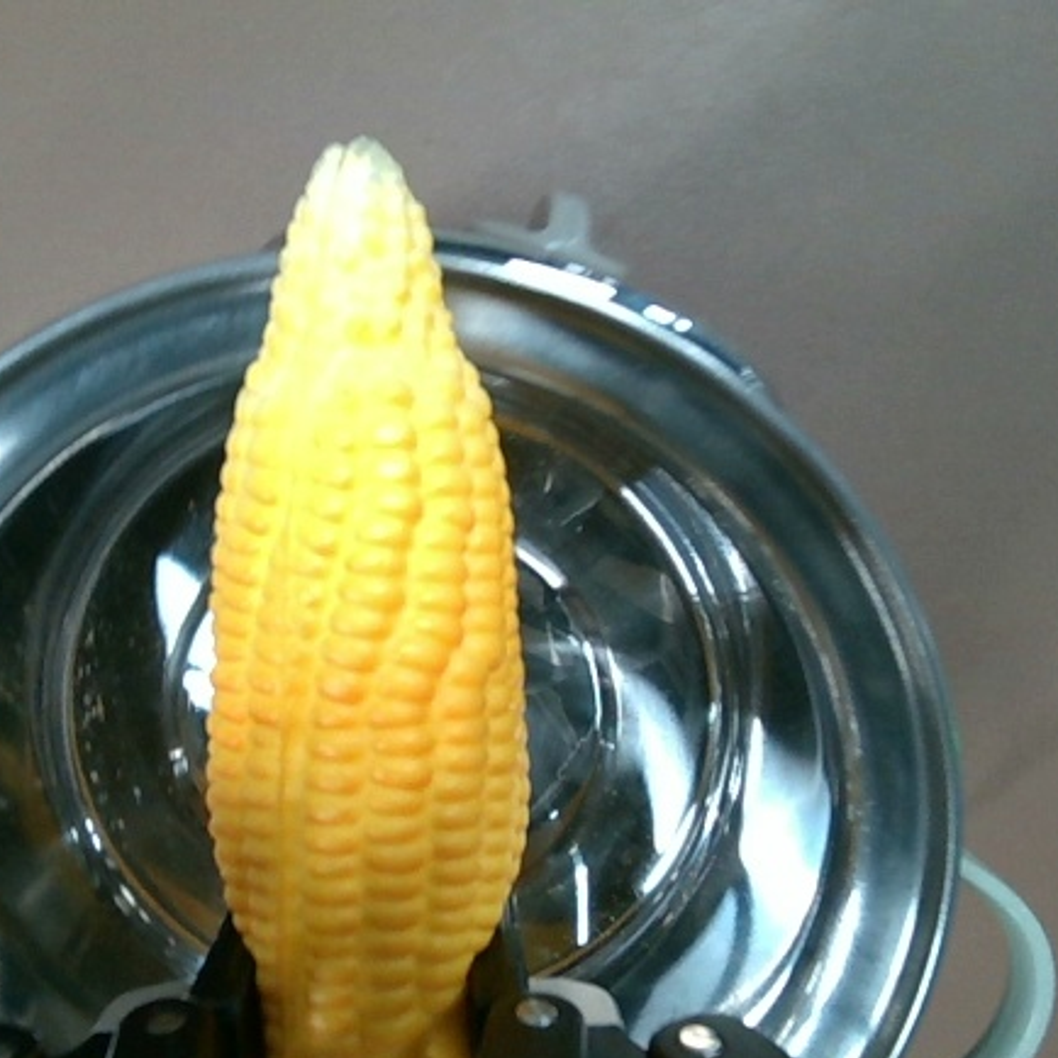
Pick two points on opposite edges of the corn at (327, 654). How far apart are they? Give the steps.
Physical size ≈ 4.5 cm
Endpoints: (215, 654), (520, 654)
Size in the image = 520 − 215 = 305 px
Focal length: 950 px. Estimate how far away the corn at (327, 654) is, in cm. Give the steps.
Depth = focal length × physical size / size in the image = 950 × 4.5 / 305 = 14.0 cm
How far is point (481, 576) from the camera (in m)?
0.136
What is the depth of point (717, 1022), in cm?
11.0
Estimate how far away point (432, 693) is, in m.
0.133
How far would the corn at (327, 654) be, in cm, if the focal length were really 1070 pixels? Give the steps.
Depth = focal length × physical size / size in the image = 1070 × 4.5 / 305 = 15.8 cm
